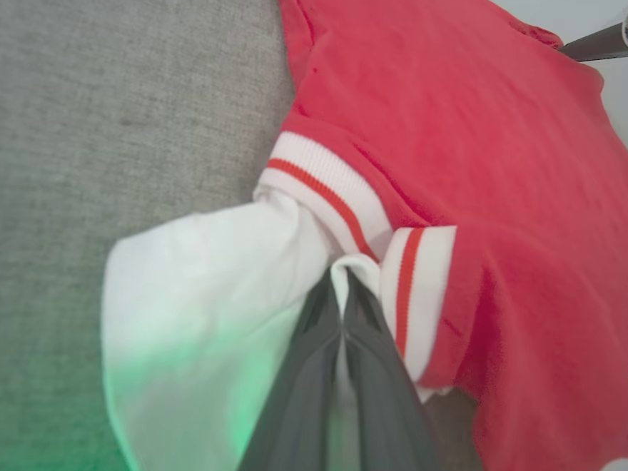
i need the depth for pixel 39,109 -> 3.4 in.
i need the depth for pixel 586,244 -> 6.8 in.
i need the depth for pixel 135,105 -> 3.8 in.
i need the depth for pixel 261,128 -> 4.3 in.
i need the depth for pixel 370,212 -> 3.9 in.
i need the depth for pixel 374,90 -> 5.2 in.
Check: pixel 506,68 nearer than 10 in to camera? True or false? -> True.
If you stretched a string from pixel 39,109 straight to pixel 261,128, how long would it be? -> 2.1 in.
